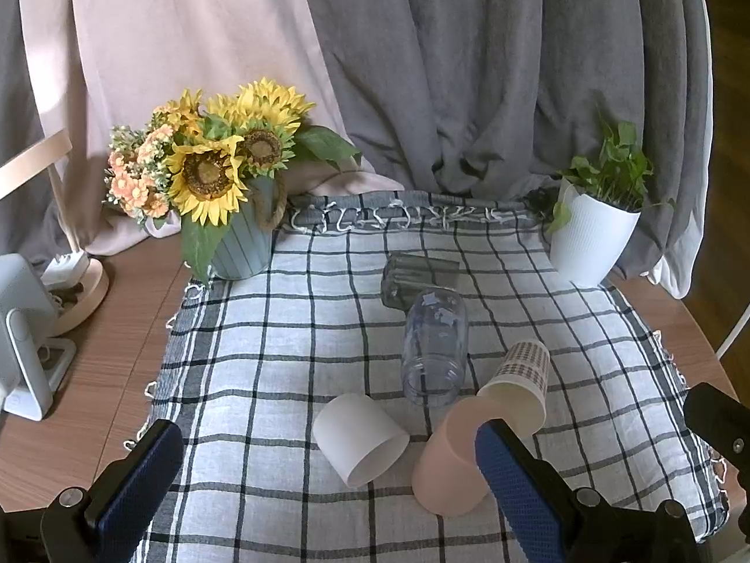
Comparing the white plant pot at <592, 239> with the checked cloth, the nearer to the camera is the checked cloth.
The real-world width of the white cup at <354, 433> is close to 63 mm.
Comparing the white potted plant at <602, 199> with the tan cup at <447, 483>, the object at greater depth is the white potted plant.
